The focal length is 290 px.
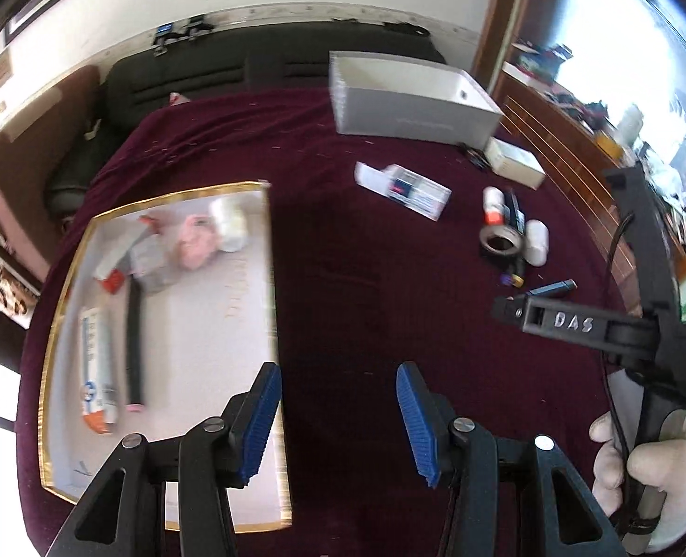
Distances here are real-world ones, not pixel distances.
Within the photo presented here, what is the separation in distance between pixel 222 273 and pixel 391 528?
0.894 ft

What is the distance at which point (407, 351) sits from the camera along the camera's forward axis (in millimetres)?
240

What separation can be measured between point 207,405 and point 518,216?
42.4 centimetres

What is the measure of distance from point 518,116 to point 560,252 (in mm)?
1010

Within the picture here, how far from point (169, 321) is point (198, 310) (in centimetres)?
3.2

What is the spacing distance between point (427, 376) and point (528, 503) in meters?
0.187

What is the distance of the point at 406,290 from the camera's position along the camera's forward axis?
0.275m

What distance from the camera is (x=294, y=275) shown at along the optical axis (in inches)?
10.73

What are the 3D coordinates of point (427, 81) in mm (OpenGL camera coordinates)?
(180, 417, -481)

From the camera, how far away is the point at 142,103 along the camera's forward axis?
962mm

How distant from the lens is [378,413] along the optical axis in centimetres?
20.8

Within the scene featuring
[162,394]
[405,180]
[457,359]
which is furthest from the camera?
[405,180]

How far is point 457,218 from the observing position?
34.4cm

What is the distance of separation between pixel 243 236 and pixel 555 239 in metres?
0.438

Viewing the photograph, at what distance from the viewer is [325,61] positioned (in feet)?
3.498

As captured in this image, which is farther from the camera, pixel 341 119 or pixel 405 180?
pixel 341 119

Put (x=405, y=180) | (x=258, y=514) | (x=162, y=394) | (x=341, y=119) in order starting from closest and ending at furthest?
(x=258, y=514)
(x=162, y=394)
(x=405, y=180)
(x=341, y=119)

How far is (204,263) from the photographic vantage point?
10.56 inches

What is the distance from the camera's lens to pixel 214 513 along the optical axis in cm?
4.0

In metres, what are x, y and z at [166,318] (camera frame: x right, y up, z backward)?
(-0.166, -0.035, -0.231)

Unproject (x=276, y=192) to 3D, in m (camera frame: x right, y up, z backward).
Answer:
(-0.082, 0.107, -0.339)

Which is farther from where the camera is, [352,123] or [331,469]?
[352,123]
